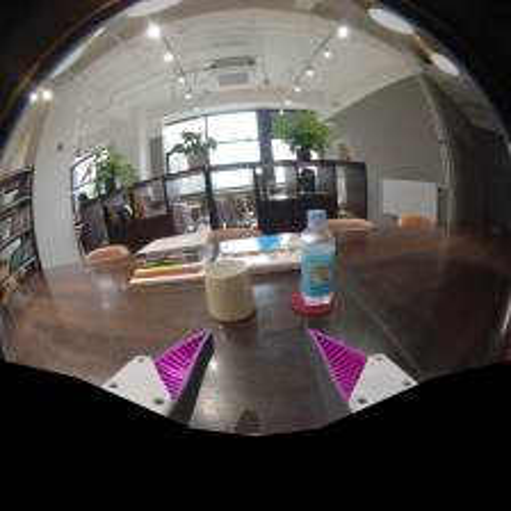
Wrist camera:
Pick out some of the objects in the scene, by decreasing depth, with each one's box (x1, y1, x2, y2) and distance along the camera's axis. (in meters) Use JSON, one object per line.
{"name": "green potted plant", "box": [171, 130, 217, 169], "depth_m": 1.652}
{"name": "green potted plant", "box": [274, 112, 328, 162], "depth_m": 1.570}
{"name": "green potted plant", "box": [82, 148, 137, 196], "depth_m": 1.449}
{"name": "orange chair", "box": [399, 214, 431, 226], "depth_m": 0.987}
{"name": "orange chair", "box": [326, 219, 374, 230], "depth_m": 0.962}
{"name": "orange chair", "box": [210, 228, 265, 244], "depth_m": 0.914}
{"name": "orange chair", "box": [84, 244, 130, 262], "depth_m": 0.906}
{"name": "book", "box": [219, 233, 299, 256], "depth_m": 0.683}
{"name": "book", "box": [137, 228, 210, 260], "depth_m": 0.565}
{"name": "book", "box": [135, 249, 205, 267], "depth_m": 0.554}
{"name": "book", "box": [217, 251, 301, 274], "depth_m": 0.528}
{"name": "red coaster", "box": [290, 292, 335, 315], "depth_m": 0.369}
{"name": "cream mug", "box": [203, 260, 256, 322], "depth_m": 0.325}
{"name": "plastic water bottle", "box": [301, 210, 335, 306], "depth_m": 0.319}

